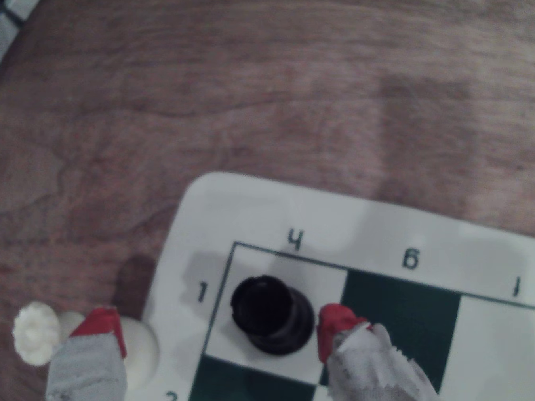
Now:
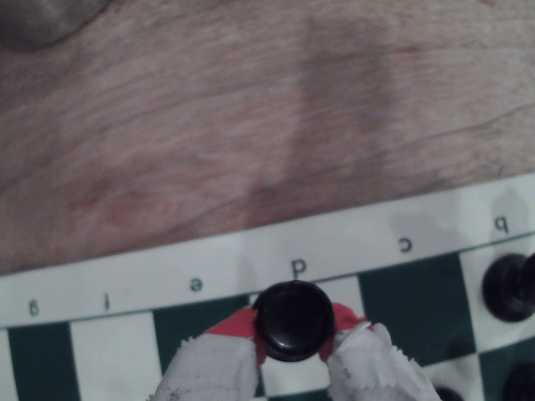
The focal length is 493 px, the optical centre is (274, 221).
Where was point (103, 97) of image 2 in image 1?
[530, 69]
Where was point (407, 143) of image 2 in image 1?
out of view
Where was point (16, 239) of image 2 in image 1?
[398, 161]
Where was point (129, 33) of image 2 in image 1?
out of view
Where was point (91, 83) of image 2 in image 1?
[514, 47]
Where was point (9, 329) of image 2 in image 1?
[351, 272]
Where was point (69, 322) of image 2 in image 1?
[460, 294]
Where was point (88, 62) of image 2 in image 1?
[509, 24]
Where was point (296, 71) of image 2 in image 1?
out of view
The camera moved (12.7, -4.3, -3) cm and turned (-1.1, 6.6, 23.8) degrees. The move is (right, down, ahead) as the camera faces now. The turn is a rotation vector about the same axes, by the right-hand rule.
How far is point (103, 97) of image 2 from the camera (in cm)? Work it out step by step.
In image 1: (530, 69)
Lens distortion: too large to triangulate
Depth ≈ 20.1 cm
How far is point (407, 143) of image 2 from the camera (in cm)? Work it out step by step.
In image 1: out of view, so can't triangulate
Depth ≈ 17.4 cm
